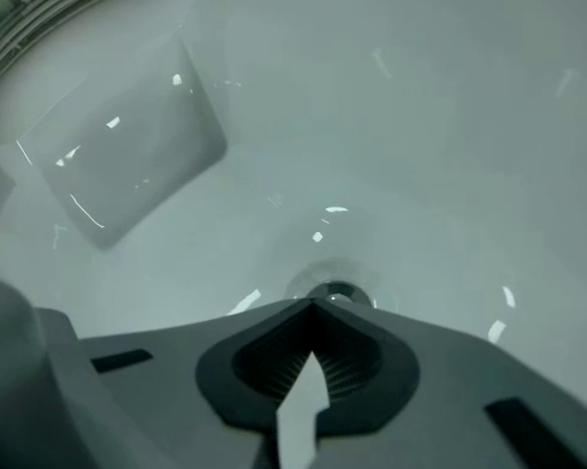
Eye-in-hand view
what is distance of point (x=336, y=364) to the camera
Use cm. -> Depth: 8.6 centimetres.
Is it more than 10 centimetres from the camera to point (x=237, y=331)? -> No
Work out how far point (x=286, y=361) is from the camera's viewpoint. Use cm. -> 8.7 centimetres from the camera.
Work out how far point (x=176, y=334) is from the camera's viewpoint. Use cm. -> Depth: 5.9 centimetres.
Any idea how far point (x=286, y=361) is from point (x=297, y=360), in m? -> Straight line: 0.013 metres.
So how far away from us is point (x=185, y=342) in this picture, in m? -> I'd estimate 0.056 metres.
